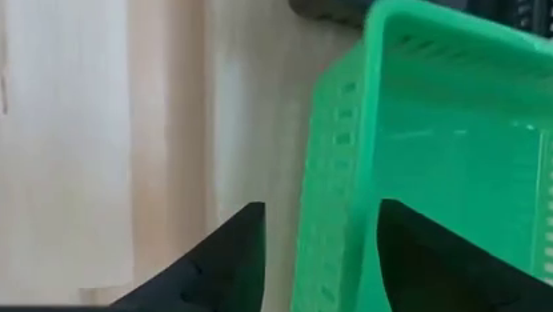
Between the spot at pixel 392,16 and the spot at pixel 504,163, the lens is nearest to the spot at pixel 392,16.
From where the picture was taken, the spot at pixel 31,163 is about 0.169 m away.
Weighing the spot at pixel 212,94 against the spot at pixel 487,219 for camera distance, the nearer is the spot at pixel 212,94.
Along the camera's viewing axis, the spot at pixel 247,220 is 0.091 m out.
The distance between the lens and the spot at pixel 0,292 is 0.166 m.
